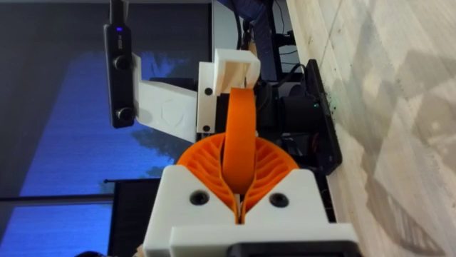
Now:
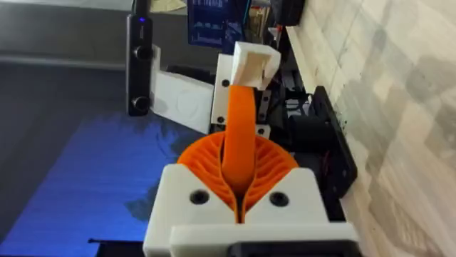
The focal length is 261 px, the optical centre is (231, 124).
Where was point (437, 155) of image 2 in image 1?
[408, 175]
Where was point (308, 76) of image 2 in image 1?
[301, 40]
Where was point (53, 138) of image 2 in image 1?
[48, 87]
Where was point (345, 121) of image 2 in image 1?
[334, 107]
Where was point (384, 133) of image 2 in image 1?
[367, 134]
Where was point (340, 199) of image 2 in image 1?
[327, 176]
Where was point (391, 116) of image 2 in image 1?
[375, 121]
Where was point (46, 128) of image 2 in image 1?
[38, 77]
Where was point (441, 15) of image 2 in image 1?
[431, 39]
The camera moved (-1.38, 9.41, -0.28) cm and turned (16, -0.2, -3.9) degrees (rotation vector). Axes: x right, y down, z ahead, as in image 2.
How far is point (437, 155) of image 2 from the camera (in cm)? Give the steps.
In image 1: (408, 175)
Lens distortion: small
Without the rotation = (408, 175) rotated by (-16, 0.2, 3.9) degrees = (422, 272)
Parallax in y = 272 - 155 = 117 px
Pixels from centre = 272 - 124 = 148 px
Depth = (focal length · move down - pixels from centre · move ahead) / parallax = (261 · 9.41 - 148 · (-0.28)) / 117 = (2456.01 - (-41.44)) / 117 = 2497.45 / 117 = 21.3 cm
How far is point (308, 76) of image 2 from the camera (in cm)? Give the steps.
In image 1: (301, 40)
Lens distortion: small
Without the rotation = (301, 40) rotated by (-16, 0.2, 3.9) degrees = (302, 120)
Parallax in y = 120 - 76 = 44 px
Pixels from centre = 120 - 124 = -4 px
Depth = (focal length · move down - pixels from centre · move ahead) / parallax = (261 · 9.41 - (-4) · (-0.28)) / 44 = (2456.01 - 1.12) / 44 = 2454.89 / 44 = 55.8 cm
